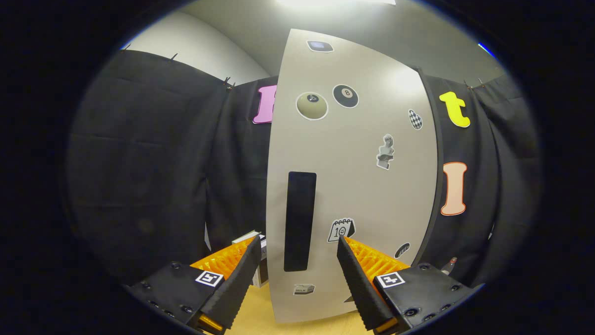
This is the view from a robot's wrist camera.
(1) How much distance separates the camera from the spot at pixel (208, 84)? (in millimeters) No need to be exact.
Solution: 900 millimeters.
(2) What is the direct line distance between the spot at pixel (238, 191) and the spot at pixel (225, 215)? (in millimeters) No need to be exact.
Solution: 190 millimeters.
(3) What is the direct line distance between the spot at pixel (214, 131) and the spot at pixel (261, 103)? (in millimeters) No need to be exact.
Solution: 366 millimeters.
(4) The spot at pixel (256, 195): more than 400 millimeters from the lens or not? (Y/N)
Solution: Y.
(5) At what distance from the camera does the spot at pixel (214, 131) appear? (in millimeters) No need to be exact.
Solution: 950 millimeters.
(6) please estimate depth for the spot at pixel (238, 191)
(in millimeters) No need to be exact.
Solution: 874 millimeters.
